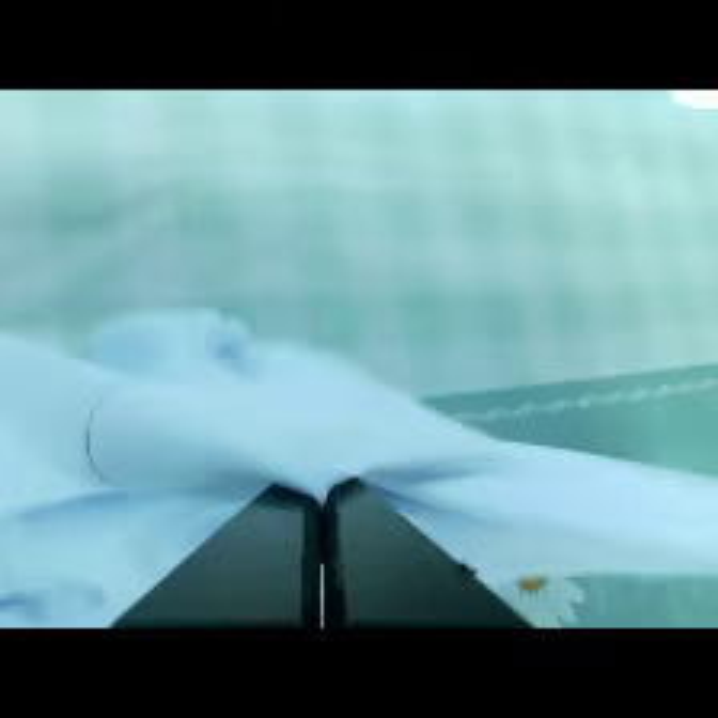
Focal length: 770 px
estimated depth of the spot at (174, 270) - 45cm
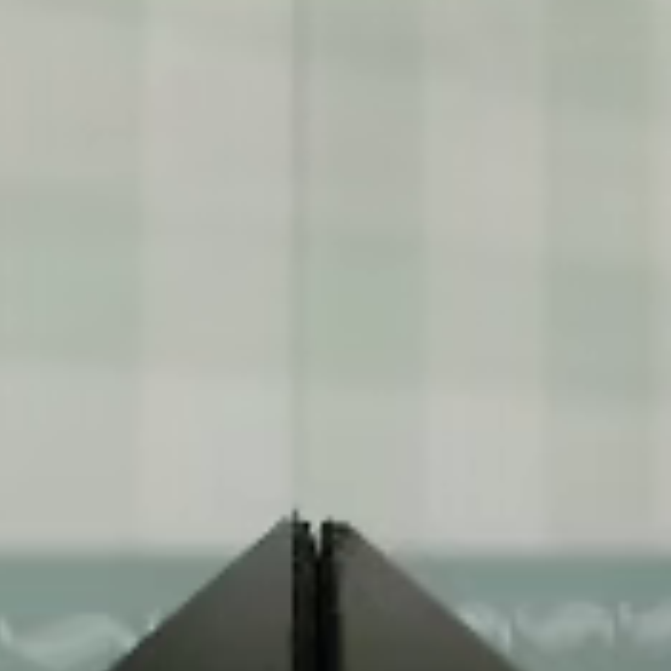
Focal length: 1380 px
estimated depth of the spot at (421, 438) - 35cm
